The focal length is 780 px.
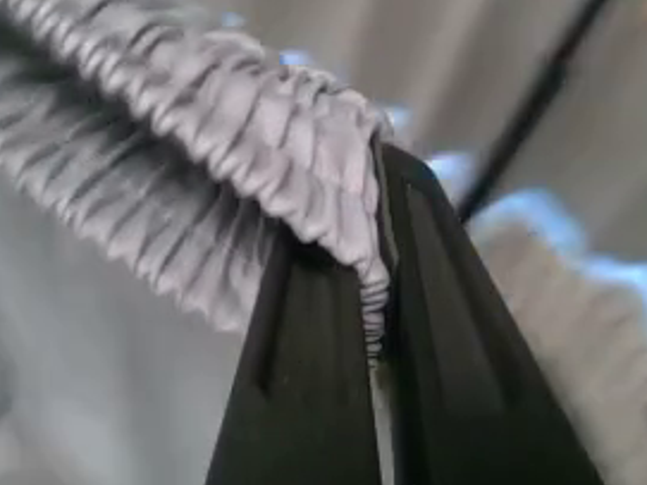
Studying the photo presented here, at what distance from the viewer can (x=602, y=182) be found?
55.23 inches

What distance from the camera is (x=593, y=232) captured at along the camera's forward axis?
1.471m

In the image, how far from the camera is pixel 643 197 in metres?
1.368

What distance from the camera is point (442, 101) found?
142.6cm

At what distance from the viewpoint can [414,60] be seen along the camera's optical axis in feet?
4.746

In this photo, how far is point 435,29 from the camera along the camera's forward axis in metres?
1.374

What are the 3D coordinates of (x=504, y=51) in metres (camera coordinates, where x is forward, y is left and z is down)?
(1.318, -0.309, -0.328)

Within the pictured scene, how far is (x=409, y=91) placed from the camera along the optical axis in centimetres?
149.4

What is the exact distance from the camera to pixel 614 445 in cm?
91.5

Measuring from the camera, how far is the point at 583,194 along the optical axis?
1.445 metres
